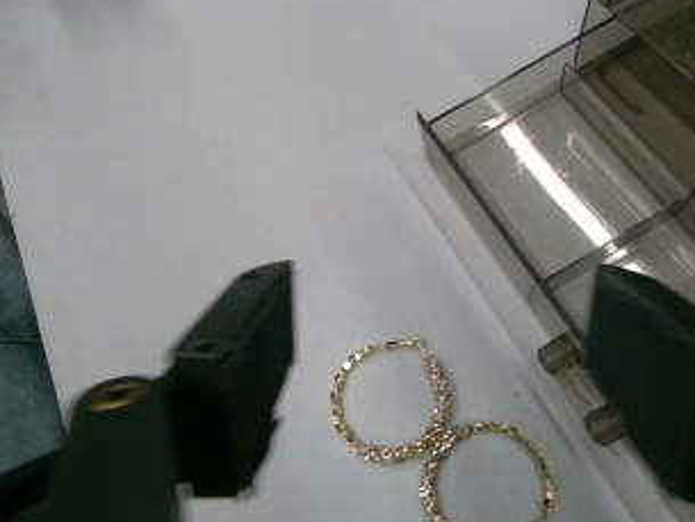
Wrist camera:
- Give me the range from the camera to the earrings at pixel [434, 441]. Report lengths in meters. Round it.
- about 0.17 meters
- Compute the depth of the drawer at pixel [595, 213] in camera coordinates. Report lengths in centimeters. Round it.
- about 19 centimeters
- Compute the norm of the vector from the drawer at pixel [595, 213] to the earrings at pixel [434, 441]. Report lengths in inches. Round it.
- about 4 inches
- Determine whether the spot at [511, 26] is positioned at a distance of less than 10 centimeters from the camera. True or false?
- false
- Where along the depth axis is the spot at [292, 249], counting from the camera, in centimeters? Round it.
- about 21 centimeters
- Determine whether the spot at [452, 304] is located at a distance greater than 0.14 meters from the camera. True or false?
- true
